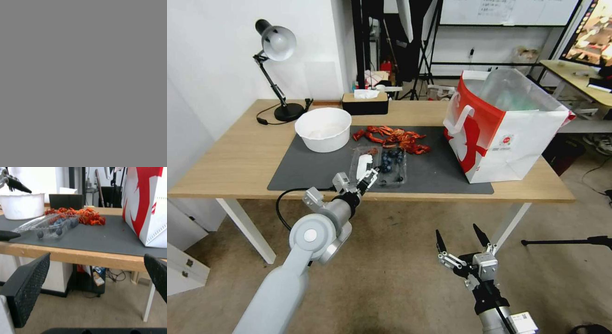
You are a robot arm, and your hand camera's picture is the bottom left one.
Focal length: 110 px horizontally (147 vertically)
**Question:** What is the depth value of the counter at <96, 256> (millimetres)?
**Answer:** 278 millimeters.

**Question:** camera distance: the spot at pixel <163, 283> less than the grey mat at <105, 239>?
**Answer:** Yes.

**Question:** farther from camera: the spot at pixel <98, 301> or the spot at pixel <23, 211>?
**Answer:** The spot at pixel <98, 301>.

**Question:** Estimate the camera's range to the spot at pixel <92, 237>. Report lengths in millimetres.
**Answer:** 368 millimeters.

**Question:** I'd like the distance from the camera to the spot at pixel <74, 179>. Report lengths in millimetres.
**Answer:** 1111 millimeters.

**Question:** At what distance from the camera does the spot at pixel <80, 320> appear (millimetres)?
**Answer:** 1056 millimeters.

